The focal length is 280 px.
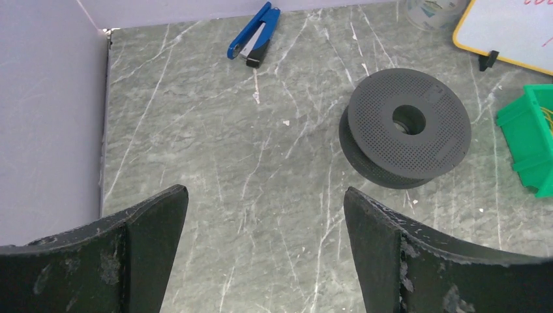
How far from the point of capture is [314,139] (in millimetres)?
509

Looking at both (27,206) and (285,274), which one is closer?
(27,206)

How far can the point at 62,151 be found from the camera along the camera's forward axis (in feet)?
1.367

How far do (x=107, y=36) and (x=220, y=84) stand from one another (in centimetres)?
27.6

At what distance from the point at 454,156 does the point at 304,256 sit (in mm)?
278

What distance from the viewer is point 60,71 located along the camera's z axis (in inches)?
17.38

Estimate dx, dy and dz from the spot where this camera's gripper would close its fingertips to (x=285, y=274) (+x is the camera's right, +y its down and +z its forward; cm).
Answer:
(2.2, 16.0, 27.9)

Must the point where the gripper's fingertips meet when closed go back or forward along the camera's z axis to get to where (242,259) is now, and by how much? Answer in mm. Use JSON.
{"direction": "forward", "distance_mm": 285}

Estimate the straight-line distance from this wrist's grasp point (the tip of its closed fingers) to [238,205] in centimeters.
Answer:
32.5

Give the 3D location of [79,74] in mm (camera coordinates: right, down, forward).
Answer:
(-346, -148, 491)

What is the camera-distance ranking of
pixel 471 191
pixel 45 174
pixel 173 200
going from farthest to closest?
pixel 471 191
pixel 45 174
pixel 173 200

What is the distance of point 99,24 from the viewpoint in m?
0.579

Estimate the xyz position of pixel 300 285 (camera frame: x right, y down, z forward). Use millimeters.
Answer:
(37, 193, 423)

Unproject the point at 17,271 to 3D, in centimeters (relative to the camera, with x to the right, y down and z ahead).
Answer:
(-4.8, 2.1, 5.2)

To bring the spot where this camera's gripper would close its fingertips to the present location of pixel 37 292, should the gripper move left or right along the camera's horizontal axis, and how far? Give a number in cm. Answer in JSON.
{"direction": "left", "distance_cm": 4.3}

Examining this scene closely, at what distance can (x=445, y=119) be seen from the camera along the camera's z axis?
455 millimetres

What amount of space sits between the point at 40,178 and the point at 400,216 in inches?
17.47

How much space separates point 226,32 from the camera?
59.1 centimetres

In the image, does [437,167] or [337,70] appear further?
[337,70]

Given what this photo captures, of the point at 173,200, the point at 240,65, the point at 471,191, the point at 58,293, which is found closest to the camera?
the point at 58,293

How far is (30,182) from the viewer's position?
35.0cm

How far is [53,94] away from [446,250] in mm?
523

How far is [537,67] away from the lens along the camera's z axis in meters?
0.548

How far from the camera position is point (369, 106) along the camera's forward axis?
458mm

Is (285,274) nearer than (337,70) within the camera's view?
Yes

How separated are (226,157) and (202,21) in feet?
1.044

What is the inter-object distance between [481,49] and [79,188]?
777 millimetres
